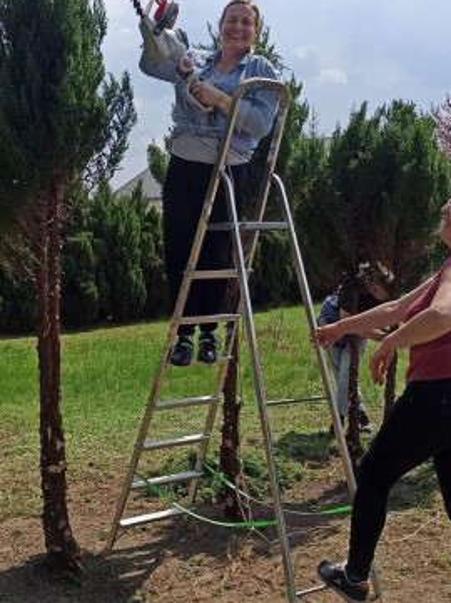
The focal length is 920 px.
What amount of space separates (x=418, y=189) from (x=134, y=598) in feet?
12.2

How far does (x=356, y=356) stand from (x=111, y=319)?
466 inches

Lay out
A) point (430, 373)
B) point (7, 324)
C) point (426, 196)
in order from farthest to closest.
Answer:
point (7, 324)
point (426, 196)
point (430, 373)

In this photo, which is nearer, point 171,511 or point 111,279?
point 171,511

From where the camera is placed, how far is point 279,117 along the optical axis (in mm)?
5540

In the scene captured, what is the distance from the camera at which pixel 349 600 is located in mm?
4529

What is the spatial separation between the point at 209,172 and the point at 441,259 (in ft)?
10.1

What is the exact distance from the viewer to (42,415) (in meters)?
4.78

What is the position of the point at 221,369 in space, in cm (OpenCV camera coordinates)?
(-3, 42, 566)

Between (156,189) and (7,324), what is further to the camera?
(156,189)

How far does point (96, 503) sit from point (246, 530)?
114 cm

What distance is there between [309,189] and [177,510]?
298cm

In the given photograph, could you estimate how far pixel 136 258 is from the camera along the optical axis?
1850 cm

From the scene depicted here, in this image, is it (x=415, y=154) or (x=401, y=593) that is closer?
(x=401, y=593)

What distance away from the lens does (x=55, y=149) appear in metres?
4.49

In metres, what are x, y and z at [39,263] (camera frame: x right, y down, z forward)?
(-0.97, -0.20, 4.74)

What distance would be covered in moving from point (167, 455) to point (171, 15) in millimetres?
3723

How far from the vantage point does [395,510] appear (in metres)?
6.42

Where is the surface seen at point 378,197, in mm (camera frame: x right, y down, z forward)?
(1107, -750, 6949)

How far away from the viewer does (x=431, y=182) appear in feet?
22.8

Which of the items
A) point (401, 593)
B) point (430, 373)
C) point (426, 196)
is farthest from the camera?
point (426, 196)

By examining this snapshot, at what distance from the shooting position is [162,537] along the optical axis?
570cm

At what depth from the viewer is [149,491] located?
673 centimetres
